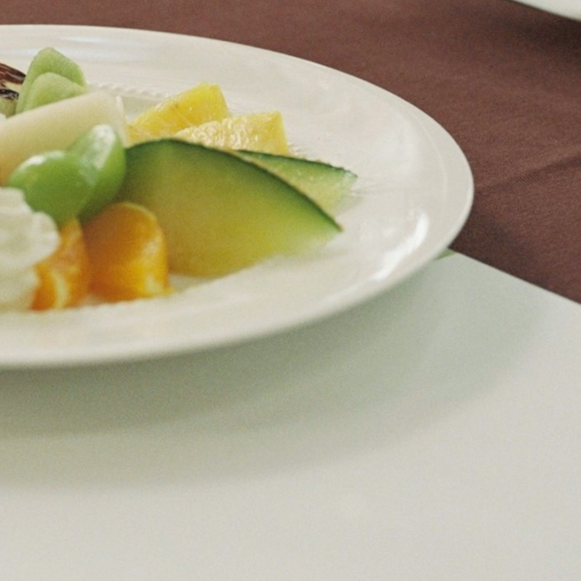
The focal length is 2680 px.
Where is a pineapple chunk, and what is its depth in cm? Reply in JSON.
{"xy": [241, 134], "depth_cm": 78.3}
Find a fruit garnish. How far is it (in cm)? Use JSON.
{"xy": [220, 207], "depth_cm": 72.7}
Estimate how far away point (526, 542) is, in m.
0.64
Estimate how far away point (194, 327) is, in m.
0.68
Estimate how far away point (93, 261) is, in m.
0.72
